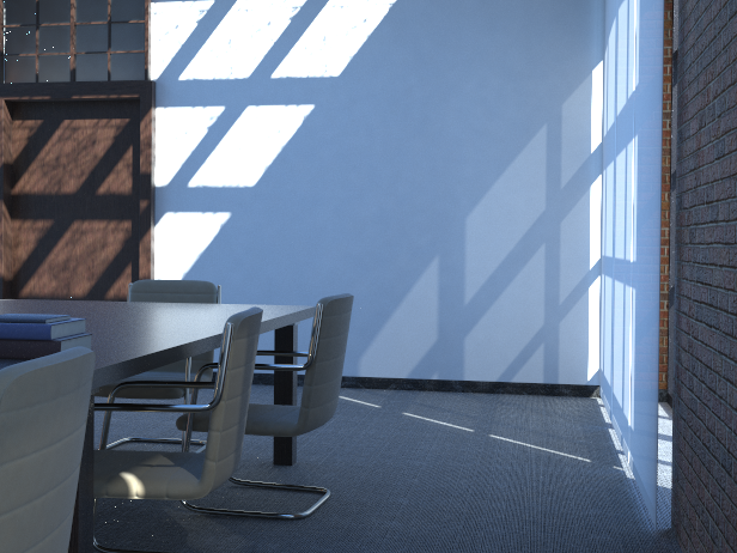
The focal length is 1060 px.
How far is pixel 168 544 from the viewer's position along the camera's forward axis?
4.00 meters

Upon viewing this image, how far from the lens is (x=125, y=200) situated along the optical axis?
8.65 metres

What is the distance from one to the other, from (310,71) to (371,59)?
493 millimetres

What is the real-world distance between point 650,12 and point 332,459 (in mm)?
2723

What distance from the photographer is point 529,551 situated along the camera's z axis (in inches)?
158

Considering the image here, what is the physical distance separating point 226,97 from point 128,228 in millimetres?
1353

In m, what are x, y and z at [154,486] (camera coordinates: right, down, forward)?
(-0.66, 0.65, 3.28)

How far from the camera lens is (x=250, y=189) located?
843cm

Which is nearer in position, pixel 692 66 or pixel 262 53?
pixel 692 66

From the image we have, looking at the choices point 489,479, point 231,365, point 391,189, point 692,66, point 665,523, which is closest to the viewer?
point 231,365

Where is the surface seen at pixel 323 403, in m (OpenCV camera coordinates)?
(-0.19, 0.54, 4.48)

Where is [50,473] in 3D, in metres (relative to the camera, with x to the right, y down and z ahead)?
(-0.62, 0.39, 2.06)

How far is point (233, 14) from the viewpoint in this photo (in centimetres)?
840

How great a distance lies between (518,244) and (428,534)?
4191 mm

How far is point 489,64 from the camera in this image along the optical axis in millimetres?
8109

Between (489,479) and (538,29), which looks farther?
(538,29)

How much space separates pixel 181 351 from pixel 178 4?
569cm

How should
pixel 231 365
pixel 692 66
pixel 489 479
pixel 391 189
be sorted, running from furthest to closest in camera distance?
pixel 391 189
pixel 489 479
pixel 692 66
pixel 231 365

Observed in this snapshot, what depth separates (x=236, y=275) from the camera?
27.8 ft

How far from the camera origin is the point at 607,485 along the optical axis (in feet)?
16.9

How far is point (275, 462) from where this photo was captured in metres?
5.45

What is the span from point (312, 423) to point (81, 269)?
16.0 ft

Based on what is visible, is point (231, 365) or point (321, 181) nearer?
point (231, 365)
